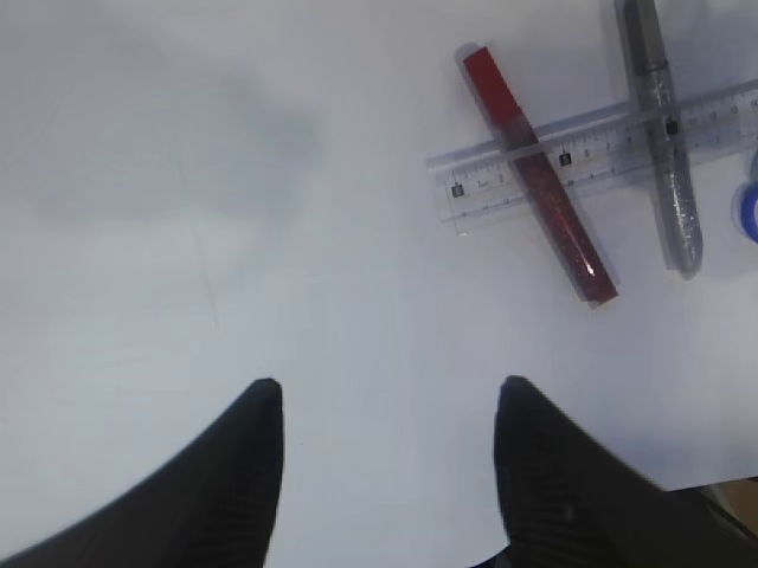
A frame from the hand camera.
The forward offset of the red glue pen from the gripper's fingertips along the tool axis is 0.147 metres.
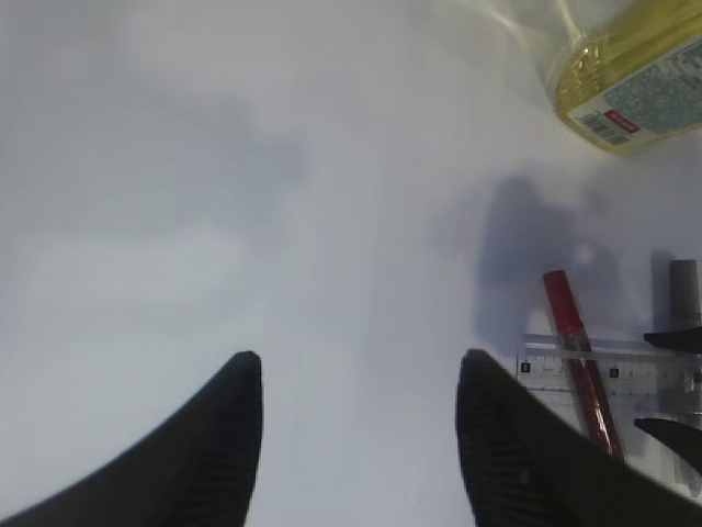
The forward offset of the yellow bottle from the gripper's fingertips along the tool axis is 0.157 metres.
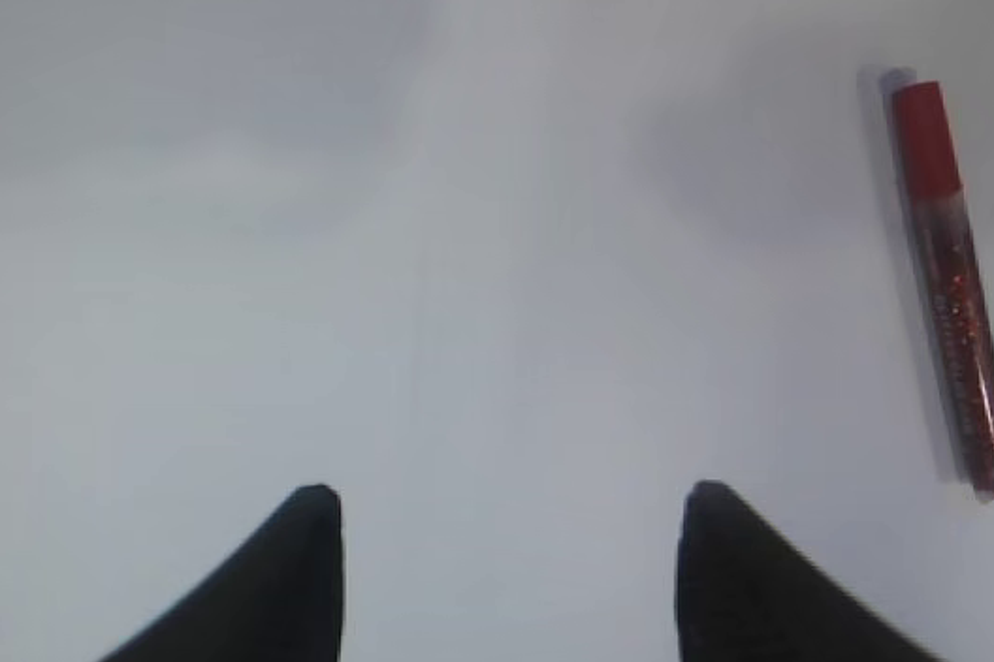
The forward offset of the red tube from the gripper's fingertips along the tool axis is 0.159 metres.
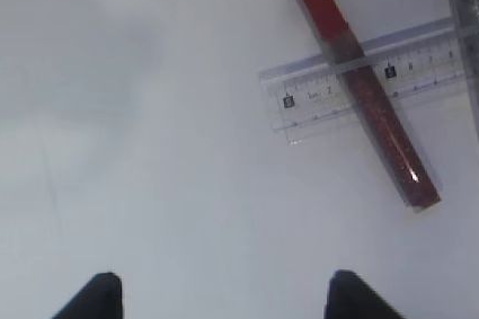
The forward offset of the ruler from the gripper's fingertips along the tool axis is 0.168 metres.
